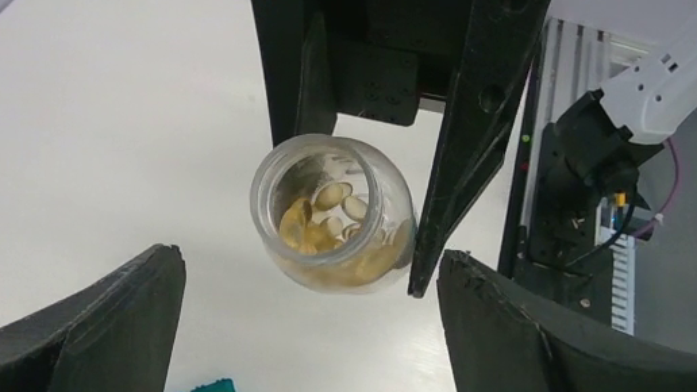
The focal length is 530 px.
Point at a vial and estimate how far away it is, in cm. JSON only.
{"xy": [334, 216], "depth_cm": 16.4}
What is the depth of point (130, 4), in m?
0.733
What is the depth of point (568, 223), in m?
0.585
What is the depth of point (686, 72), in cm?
42.8
